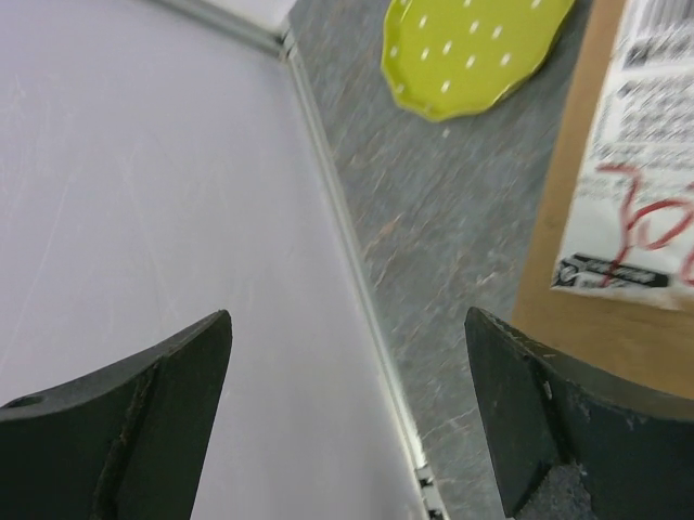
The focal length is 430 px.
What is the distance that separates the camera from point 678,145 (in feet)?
0.422

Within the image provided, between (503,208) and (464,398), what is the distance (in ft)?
0.579

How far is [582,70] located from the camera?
15.7 centimetres

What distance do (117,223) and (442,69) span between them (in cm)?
34.2

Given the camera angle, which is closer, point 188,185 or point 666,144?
point 666,144

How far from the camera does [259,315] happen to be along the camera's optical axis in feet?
1.494

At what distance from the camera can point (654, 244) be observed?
0.436ft

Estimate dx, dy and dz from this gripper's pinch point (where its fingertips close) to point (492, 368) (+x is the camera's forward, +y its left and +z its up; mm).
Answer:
(-31, -41, -11)

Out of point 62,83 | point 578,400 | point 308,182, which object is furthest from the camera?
point 308,182

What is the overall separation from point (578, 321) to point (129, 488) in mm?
144

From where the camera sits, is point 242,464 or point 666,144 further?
point 242,464

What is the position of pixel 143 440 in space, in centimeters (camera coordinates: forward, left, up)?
(8.6, 4.3, -3.6)

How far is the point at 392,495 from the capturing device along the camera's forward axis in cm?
46.5

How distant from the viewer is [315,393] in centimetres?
45.8

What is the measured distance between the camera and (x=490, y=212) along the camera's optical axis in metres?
0.380

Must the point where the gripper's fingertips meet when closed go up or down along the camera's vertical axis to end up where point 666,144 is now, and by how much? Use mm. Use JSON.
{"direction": "up", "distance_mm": 55}

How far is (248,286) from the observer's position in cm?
46.2

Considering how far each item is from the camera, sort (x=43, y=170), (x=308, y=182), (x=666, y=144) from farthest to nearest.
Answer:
1. (x=308, y=182)
2. (x=43, y=170)
3. (x=666, y=144)

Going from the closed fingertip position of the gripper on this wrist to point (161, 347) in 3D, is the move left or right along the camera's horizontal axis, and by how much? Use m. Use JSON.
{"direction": "left", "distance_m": 0.046}

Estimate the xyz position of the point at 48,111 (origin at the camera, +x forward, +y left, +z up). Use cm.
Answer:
(39.8, 28.9, 14.3)

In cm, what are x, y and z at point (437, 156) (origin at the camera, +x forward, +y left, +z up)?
(42.2, -8.3, 10.5)

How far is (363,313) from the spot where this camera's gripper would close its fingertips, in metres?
0.362

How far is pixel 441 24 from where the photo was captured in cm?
41.2

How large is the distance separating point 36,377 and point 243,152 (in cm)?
34.1

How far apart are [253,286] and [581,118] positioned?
1.232 feet

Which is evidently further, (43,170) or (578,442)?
(43,170)

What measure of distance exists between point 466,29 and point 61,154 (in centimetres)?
39.3
